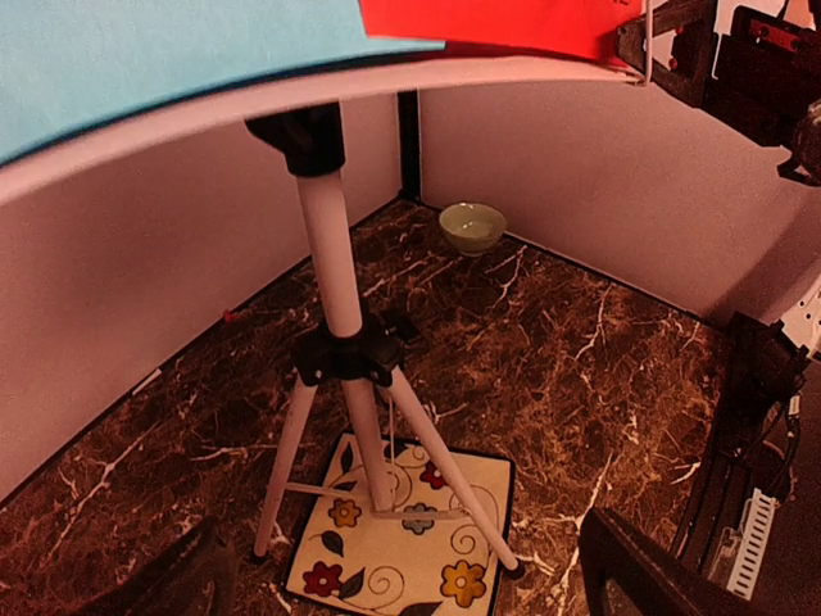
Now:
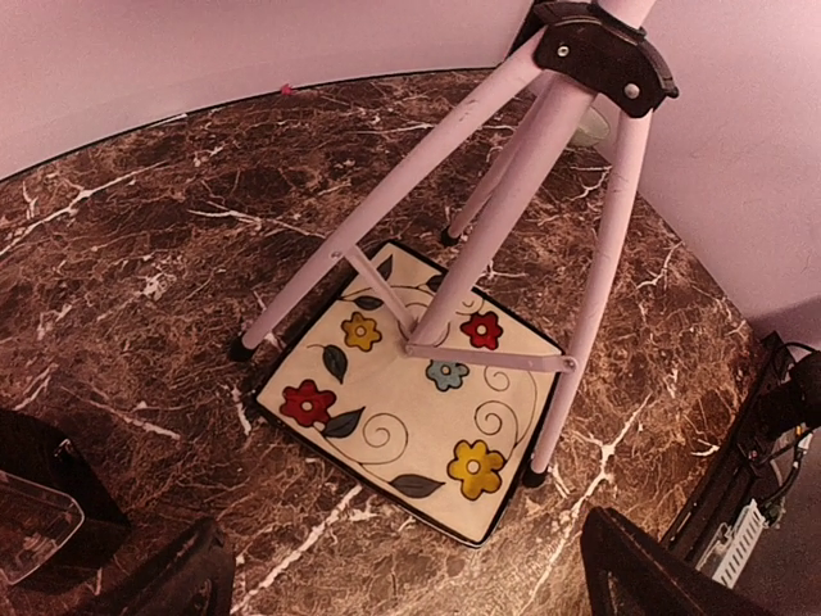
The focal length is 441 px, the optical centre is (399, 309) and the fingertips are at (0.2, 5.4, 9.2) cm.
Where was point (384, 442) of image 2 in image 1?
[386, 587]
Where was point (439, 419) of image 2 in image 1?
[423, 556]
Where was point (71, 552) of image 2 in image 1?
out of view
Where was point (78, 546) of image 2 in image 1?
out of view
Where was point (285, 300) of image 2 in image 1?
[270, 506]
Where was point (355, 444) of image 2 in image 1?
[366, 597]
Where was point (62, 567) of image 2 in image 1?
out of view
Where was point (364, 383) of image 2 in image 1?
[359, 550]
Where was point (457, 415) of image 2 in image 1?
[436, 548]
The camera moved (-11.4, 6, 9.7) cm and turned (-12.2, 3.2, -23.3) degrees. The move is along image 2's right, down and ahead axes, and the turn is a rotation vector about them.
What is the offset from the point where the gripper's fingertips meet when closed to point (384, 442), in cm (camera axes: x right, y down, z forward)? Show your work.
In image 1: (386, 587)
Lens distortion: too large to triangulate
Estimated depth ≈ 32.5 cm
Right of the camera ≈ -1.2 cm
Down from the camera ≈ 10.0 cm
Offset = (right, down, depth) − fingertips = (-1.2, 10.0, 32.5) − (0.2, 5.4, 9.2) = (-1.4, 4.6, 23.3) cm
Would the fingertips close on that exact spot? no
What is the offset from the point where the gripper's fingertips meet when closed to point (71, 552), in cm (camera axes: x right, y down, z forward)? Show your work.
In image 1: out of view, so can't triangulate
Estimated depth ≈ 19.2 cm
Right of the camera ≈ -20.5 cm
Down from the camera ≈ 15.1 cm
Offset = (right, down, depth) − fingertips = (-20.5, 15.1, 19.2) − (0.2, 5.4, 9.2) = (-20.7, 9.7, 10.0) cm
Would the fingertips close on that exact spot? no
